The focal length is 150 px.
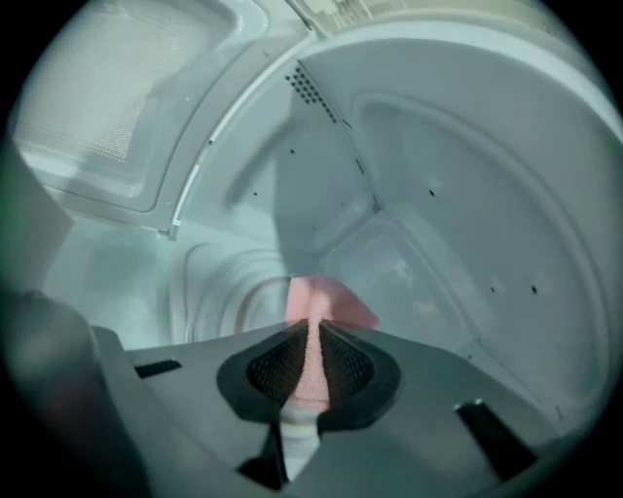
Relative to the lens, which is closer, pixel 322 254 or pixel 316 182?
pixel 316 182

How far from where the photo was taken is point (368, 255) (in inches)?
10.85

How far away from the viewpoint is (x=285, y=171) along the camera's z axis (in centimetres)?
14.9

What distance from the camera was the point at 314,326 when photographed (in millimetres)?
106

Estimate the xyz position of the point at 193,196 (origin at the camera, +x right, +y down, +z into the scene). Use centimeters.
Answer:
(-11.8, -5.0, 11.5)

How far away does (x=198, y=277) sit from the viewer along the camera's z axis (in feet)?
0.37

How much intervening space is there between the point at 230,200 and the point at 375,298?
0.28 metres

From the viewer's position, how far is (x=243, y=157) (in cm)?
11.0

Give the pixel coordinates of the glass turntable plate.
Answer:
(219, 287)

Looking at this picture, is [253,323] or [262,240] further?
[262,240]

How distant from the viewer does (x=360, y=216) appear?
26.2 centimetres

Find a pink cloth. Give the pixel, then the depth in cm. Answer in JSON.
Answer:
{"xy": [326, 300], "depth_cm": 11.8}

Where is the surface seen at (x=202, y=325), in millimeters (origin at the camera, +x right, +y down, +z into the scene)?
(-91, 63, 95)

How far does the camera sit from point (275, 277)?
0.623ft

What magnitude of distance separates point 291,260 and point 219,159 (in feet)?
0.56

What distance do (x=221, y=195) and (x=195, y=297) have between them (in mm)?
100

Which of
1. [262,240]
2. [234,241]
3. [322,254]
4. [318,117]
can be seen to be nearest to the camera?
[318,117]

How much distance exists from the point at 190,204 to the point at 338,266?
0.26 meters

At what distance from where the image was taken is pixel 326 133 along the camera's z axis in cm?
12.1
